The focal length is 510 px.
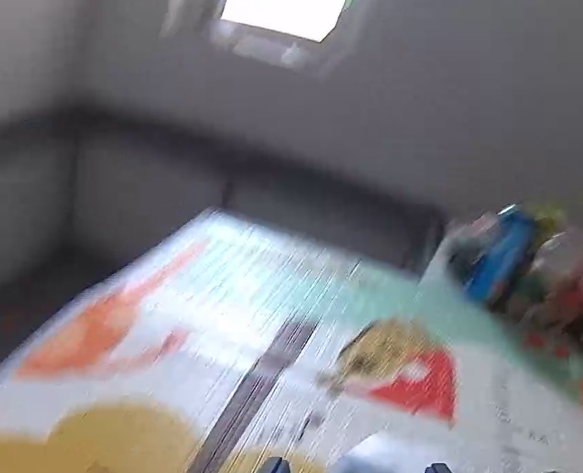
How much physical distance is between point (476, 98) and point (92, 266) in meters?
1.396

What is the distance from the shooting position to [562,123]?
1.223m

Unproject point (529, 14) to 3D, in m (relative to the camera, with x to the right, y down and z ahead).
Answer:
(0.600, -0.630, 1.174)

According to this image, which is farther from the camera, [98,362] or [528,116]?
[528,116]

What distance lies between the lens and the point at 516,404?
49.7 cm

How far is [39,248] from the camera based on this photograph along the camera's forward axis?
5.339 feet

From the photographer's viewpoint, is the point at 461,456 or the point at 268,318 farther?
the point at 268,318

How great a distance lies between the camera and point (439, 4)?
4.078 feet

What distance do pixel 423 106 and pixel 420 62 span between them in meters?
0.124

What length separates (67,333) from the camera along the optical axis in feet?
1.537

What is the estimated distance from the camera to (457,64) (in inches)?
50.03

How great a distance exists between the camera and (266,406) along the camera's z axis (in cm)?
41.8

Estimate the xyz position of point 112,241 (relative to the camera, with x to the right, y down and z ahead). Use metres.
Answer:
(-0.635, -0.004, 1.733)

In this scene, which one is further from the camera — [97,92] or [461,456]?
[97,92]

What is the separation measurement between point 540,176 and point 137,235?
1277mm

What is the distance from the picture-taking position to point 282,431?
0.392m

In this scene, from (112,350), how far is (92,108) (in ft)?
4.498
